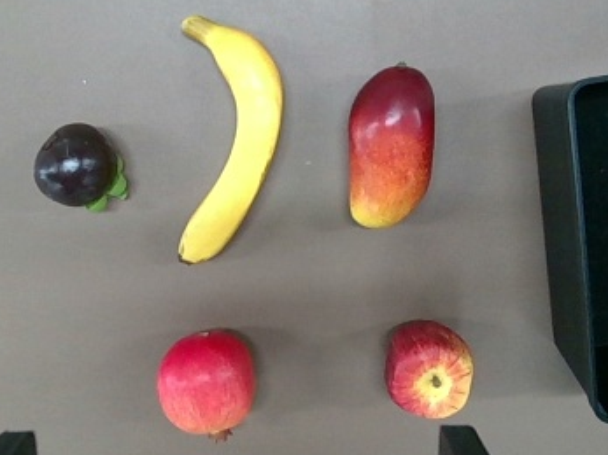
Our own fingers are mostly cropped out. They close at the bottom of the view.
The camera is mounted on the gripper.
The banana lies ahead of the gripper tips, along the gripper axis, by thirty-five centimetres.
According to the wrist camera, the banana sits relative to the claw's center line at twelve centimetres up.
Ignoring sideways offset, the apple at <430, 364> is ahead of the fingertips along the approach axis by thirty-three centimetres.
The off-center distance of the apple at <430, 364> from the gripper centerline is twelve centimetres right.
